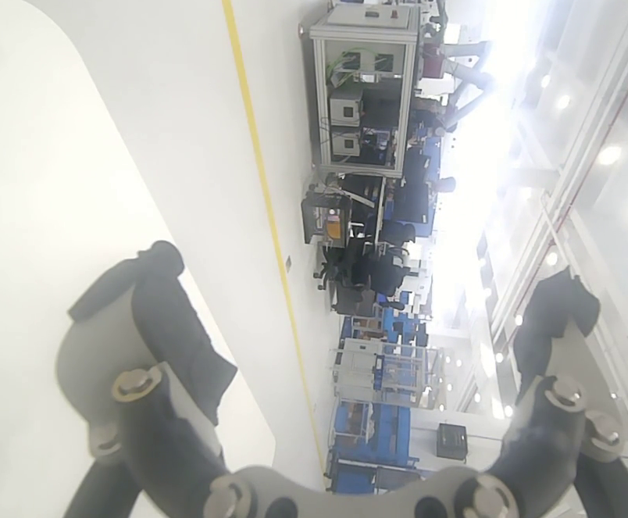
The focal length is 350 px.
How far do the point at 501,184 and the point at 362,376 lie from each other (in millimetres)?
4391

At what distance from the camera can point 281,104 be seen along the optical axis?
2472 mm

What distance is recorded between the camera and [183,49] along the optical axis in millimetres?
1502

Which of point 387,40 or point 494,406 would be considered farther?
point 494,406

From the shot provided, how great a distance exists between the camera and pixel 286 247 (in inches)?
111.91

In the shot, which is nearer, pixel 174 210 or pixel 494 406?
pixel 174 210

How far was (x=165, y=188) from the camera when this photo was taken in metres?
1.47

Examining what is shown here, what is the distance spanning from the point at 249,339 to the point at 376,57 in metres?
2.30

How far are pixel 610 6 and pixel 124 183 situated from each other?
8.12 metres

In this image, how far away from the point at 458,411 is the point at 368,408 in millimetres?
1719

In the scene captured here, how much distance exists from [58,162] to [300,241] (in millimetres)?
2913

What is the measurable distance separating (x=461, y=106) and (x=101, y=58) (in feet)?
10.13

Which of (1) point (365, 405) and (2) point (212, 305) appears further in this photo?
(1) point (365, 405)

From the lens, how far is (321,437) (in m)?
5.05

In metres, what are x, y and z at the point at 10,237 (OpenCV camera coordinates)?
(-0.204, -0.014, 0.278)

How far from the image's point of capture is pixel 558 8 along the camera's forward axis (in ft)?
19.13

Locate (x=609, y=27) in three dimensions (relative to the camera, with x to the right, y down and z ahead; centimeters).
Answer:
(492.4, -382.6, 517.3)

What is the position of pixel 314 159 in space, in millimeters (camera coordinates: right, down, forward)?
(47, -932, 3358)

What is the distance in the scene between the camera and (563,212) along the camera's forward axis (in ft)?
19.09

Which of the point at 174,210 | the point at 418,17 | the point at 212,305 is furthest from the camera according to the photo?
the point at 418,17

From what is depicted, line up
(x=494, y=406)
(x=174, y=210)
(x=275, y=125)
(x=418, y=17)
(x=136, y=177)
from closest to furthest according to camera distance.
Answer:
(x=136, y=177), (x=174, y=210), (x=275, y=125), (x=418, y=17), (x=494, y=406)

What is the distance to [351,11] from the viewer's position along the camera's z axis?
9.557 ft

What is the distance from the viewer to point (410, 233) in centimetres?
415.9
